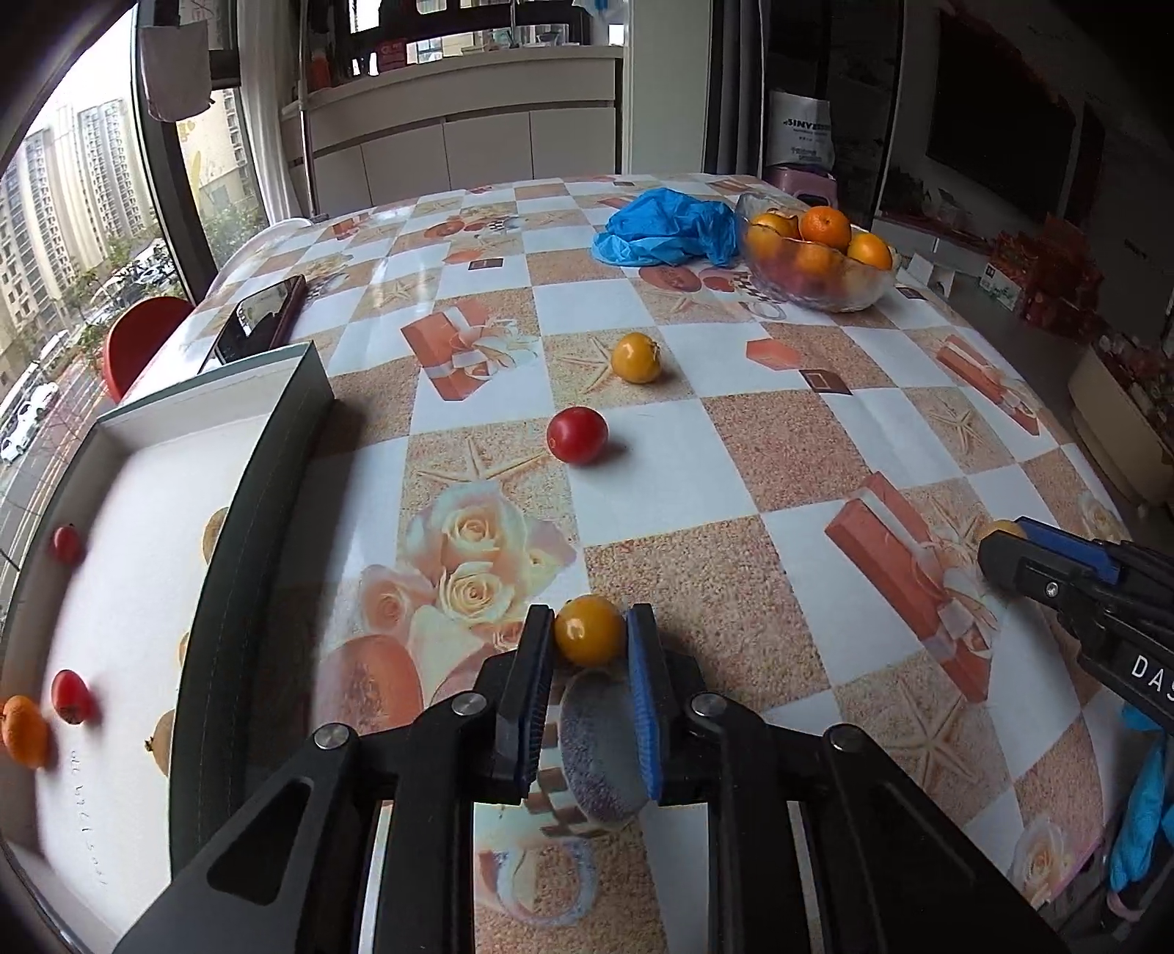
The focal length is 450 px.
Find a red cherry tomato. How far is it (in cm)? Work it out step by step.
Location: (577, 432)
Edges: (547, 435), (607, 435)
Apparent span = 607 − 547 = 60 px
Real span ≈ 2.2 cm
Depth = focal length × real span / apparent span = 450 × 2.2 / 60 = 16.5 cm
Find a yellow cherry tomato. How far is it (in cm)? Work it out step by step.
Location: (588, 627)
Edges: (570, 600), (609, 661)
Apparent span = √((609 − 570)² + (661 − 600)²) = 72 px
Real span ≈ 1.9 cm
Depth = focal length × real span / apparent span = 450 × 1.9 / 72 = 11.9 cm
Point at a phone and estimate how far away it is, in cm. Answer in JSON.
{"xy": [258, 326], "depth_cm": 25.9}
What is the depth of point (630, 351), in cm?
19.0
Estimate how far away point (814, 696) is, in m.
0.11
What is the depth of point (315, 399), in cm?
18.3
